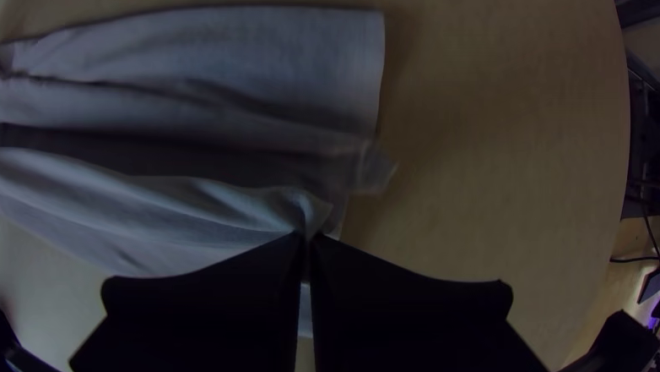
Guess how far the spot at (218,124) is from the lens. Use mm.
Depth: 153 mm.
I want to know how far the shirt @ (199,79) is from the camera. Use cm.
I'd say 14.8 cm.
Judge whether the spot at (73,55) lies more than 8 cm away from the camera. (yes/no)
Yes
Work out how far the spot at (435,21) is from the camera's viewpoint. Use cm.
Around 16.7 cm.
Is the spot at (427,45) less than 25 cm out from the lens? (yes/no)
Yes
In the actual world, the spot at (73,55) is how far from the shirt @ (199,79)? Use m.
I get 0.121 m.
